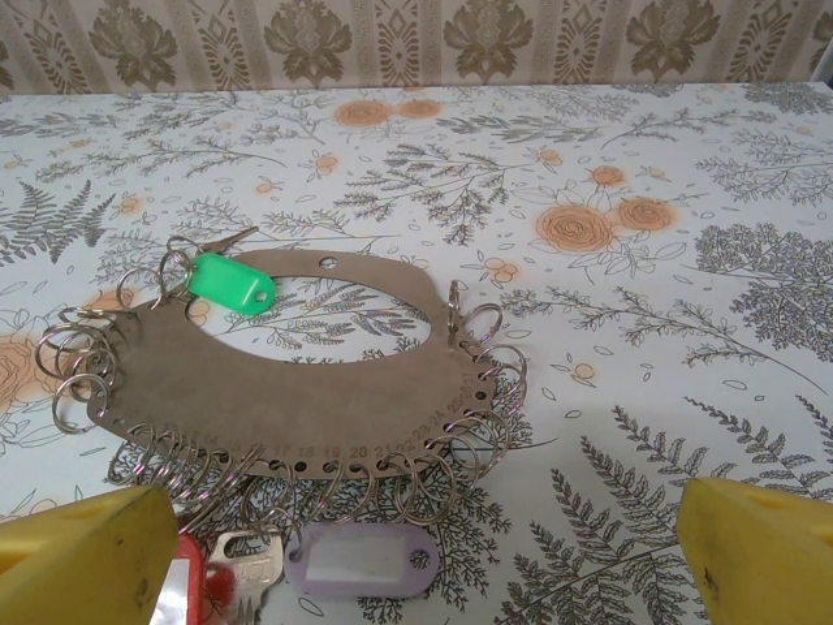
1. A shout from the camera bounces off each object. Which of the red tag at column 186, row 589 or the green tag at column 228, row 283 sends its echo back quicker?
the red tag
2. Suppose the red tag at column 186, row 589 slid a tiny bit right within the picture. Would its on-screen distance from the purple tag at column 358, row 563 grow?
no
3. Which way should a virtual pan shift the view, right or left, so that the red tag at column 186, row 589 drifts toward the edge?
right
4. Which side of the frame, right or left, would you cut away to lose the purple tag at column 358, row 563 while keeping the green tag at column 228, row 283?
right
5. If a perception system reported the green tag at column 228, row 283's side relative to the gripper in the camera view without error, which side would it report, right or left?
left
